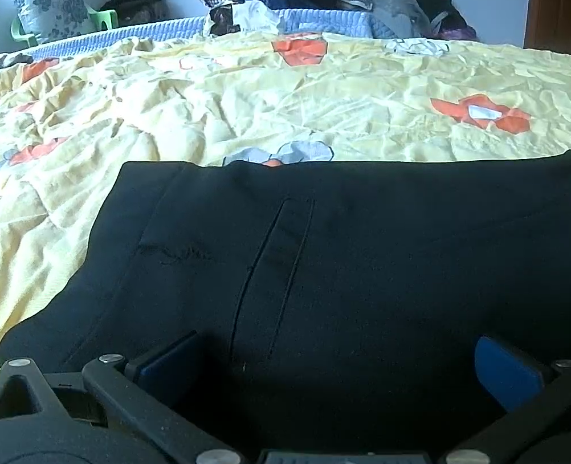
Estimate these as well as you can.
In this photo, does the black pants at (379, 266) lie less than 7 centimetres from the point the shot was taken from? No.
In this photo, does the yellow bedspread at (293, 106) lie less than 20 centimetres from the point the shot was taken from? No.
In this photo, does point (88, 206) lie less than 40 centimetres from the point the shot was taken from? Yes.
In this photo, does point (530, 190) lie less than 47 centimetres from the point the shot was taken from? Yes.
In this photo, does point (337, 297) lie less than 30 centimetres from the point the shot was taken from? Yes.
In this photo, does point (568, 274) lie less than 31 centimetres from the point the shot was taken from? Yes.
